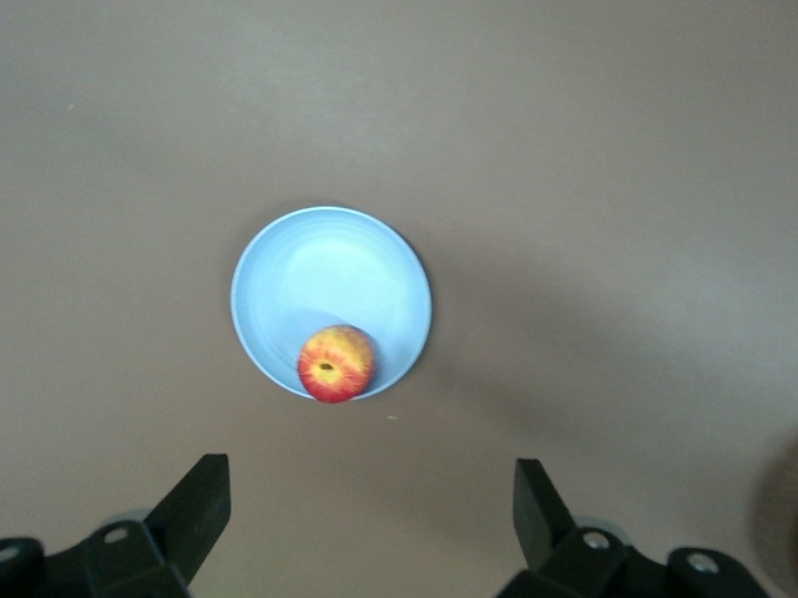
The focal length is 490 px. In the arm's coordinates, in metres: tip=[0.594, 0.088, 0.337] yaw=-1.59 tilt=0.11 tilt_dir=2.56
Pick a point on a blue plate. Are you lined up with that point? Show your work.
Blue plate: pixel (326, 267)
Where the gripper would land: (412, 305)
Gap right in the image ≈ -0.087 m
Gap up in the image ≈ 0.040 m
Image right, in the arm's axes = (cos(yaw), sin(yaw)) = (cos(-1.59), sin(-1.59)) = (-0.019, -1.000)
Image up, in the arm's axes = (-sin(yaw), cos(yaw)) = (1.000, -0.019)
Move = gap right × image right + gap up × image up = -0.087 × (-0.019, -1.000) + 0.040 × (1.000, -0.019) = (0.042, 0.086) m
Target = tip + move = (0.594, 0.088) + (0.042, 0.086) = (0.636, 0.174) m
Distance to move = √(0.042² + 0.086²) = 0.096 m
Lined up (within 0.02 m)? 0.096 ≥ 0.02, so no
